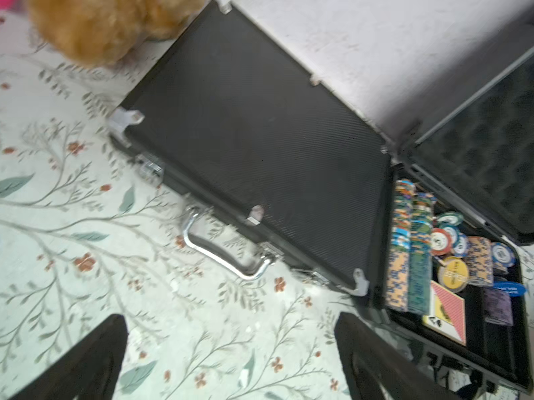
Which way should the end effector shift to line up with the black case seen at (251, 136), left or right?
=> Right, that's it.
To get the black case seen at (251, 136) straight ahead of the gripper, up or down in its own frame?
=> In gripper coordinates, the vertical direction toward the black case seen at (251, 136) is up.
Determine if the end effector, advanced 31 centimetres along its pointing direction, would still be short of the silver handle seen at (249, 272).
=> no
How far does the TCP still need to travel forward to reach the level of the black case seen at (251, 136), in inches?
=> Something like 6.5 inches.
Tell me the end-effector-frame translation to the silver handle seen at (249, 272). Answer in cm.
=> The hand-frame displacement from the fingertips to the silver handle seen at (249, 272) is 1.4 centimetres right, 9.7 centimetres down and 12.8 centimetres forward.
